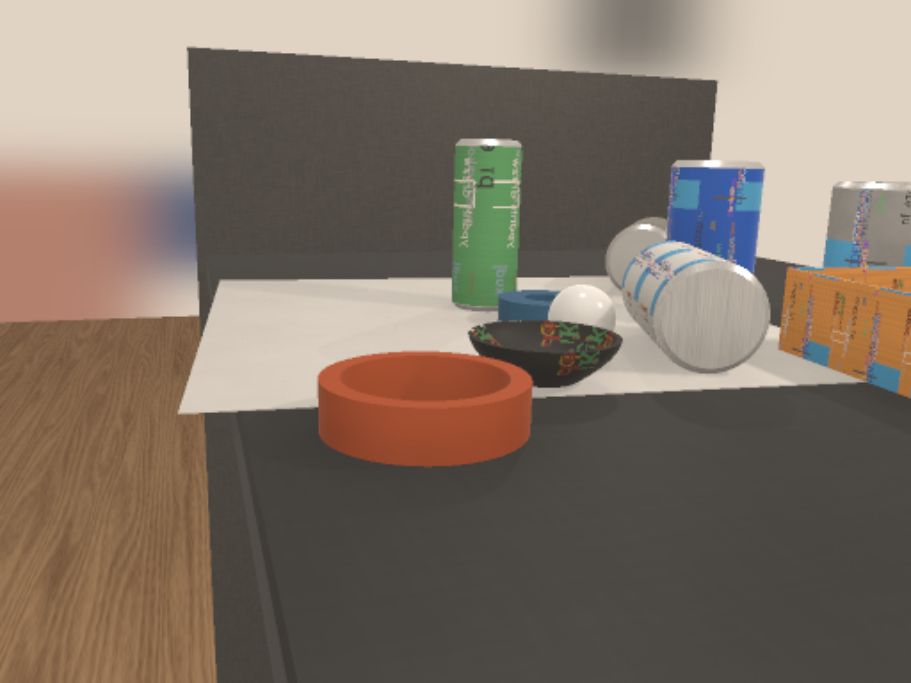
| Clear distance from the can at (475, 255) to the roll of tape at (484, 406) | 0.240 metres |
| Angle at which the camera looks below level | 13° |
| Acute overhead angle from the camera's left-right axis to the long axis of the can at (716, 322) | 88° |
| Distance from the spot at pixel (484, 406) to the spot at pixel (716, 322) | 0.198 metres |
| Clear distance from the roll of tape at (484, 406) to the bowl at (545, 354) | 0.019 metres |
